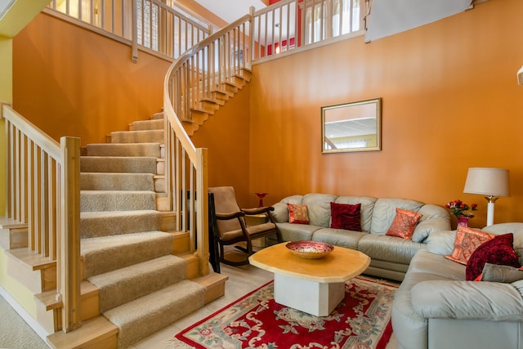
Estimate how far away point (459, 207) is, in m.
2.963
